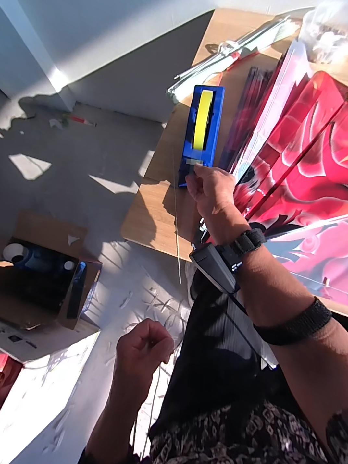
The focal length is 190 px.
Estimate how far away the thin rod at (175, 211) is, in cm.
44.6
